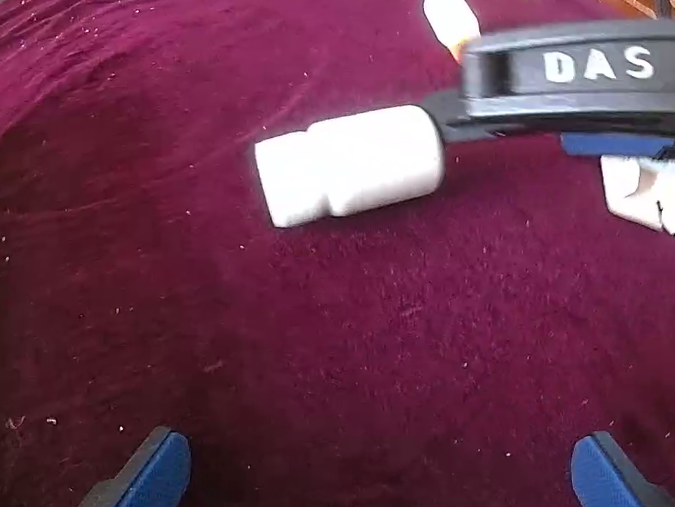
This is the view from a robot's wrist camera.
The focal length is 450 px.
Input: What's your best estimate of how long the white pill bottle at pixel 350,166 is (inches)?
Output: 2.4 inches
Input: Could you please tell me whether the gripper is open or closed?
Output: The gripper is open.
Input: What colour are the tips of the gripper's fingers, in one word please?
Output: Blue
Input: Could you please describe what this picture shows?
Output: A white bottle lies on a dark maroon cloth beside a black object with white lettering, with other items partly in view and two blue-tipped gripper fingers at the bottom edge.
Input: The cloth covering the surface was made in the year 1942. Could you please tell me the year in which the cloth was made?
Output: The cloth was made in 1942.
